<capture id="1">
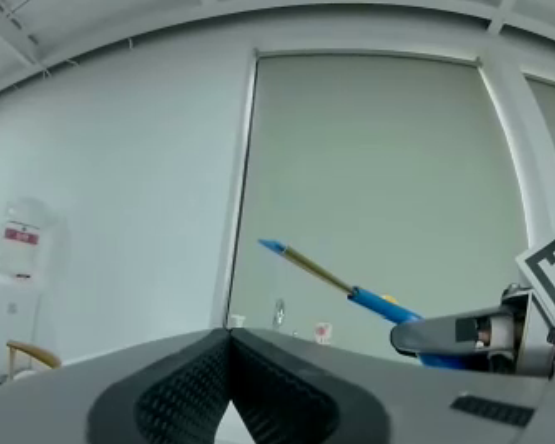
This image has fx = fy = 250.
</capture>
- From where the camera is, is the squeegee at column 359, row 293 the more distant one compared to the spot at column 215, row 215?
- No
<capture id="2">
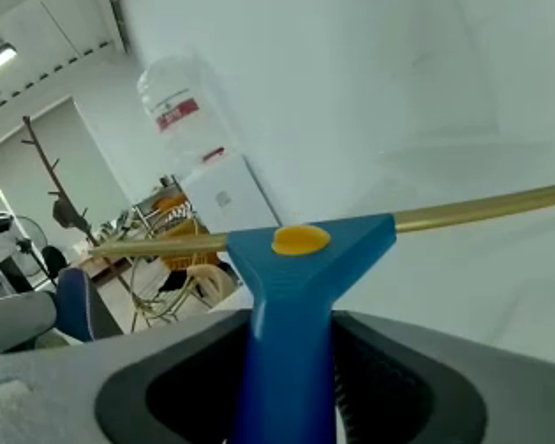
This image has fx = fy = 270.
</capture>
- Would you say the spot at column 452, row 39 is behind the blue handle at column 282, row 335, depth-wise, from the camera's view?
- Yes
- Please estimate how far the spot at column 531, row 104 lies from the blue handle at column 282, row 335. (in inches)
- Around 11.3 inches
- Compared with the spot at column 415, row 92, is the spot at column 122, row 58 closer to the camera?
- No
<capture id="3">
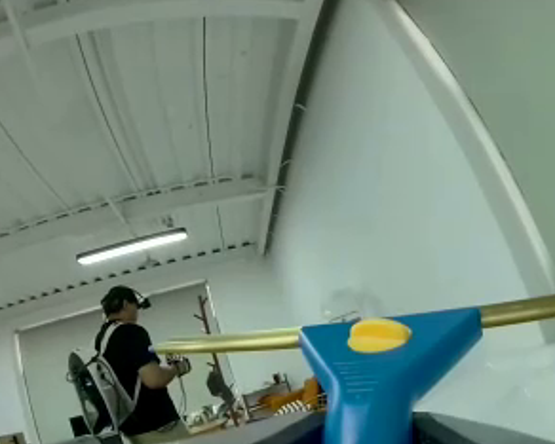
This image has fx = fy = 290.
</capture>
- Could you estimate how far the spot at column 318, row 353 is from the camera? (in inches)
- Around 4.4 inches
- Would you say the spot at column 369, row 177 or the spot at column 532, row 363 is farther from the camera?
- The spot at column 369, row 177
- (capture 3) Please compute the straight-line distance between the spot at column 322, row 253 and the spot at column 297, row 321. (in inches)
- Around 69.2 inches
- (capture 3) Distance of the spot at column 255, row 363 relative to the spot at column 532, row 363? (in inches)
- Around 156.9 inches
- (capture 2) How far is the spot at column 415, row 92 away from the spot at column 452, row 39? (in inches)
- Around 3.4 inches
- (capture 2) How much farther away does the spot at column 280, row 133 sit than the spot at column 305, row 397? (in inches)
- Around 24.0 inches
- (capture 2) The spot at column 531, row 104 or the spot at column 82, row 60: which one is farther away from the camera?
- The spot at column 82, row 60
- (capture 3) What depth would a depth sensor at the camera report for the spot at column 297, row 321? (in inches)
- Around 145.2 inches
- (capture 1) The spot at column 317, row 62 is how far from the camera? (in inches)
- Around 56.5 inches
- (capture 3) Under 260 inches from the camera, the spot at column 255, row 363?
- Yes
